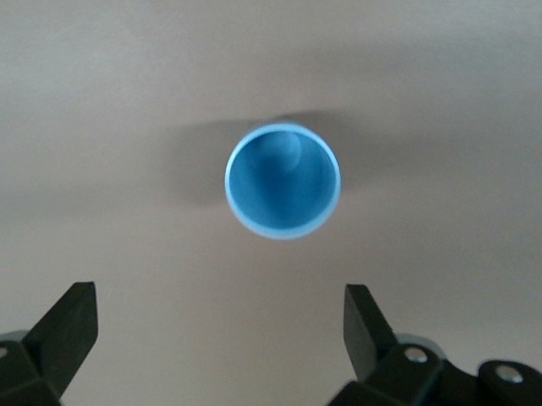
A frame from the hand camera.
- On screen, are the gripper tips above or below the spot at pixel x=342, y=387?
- Above.
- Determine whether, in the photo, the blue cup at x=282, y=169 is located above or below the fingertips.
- Above.
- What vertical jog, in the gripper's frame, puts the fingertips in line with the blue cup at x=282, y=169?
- Up: 2.6 cm.
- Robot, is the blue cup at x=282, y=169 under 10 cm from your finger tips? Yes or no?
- No.
